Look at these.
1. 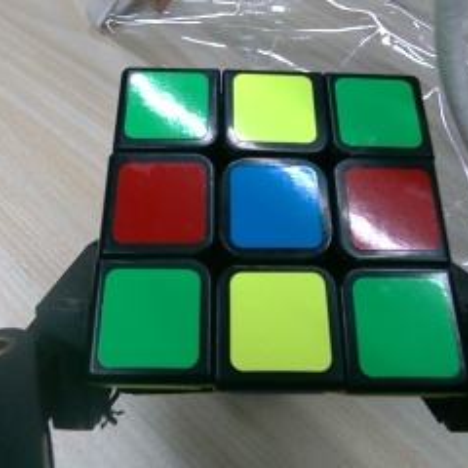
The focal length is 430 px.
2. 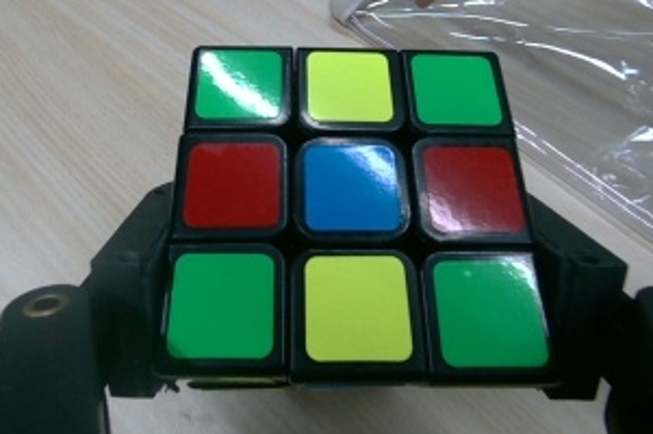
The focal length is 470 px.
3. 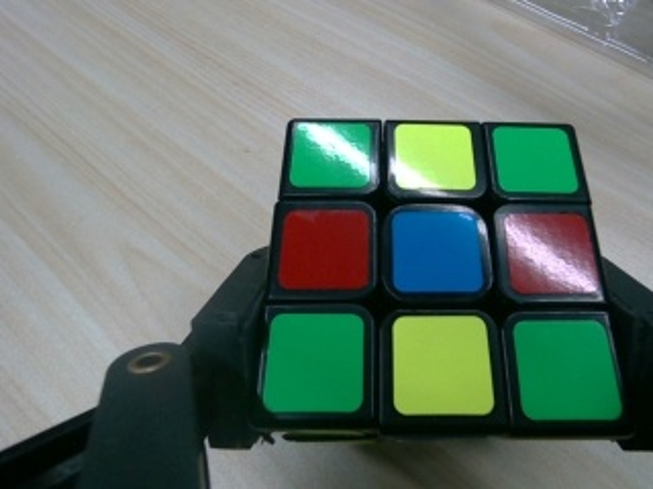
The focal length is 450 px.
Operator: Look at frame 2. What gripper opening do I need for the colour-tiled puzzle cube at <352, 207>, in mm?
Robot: The true width of the colour-tiled puzzle cube at <352, 207> is 48 mm.
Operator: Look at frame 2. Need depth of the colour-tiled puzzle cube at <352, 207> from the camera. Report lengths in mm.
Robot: The range from the camera to the colour-tiled puzzle cube at <352, 207> is 63 mm.
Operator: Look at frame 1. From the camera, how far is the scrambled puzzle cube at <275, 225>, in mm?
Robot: The range from the camera to the scrambled puzzle cube at <275, 225> is 64 mm.
